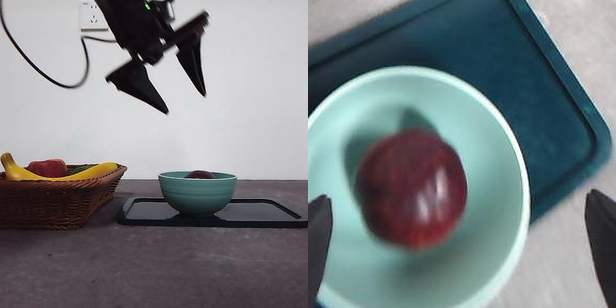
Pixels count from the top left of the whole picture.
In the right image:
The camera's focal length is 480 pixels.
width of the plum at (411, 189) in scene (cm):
5
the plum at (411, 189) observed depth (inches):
9
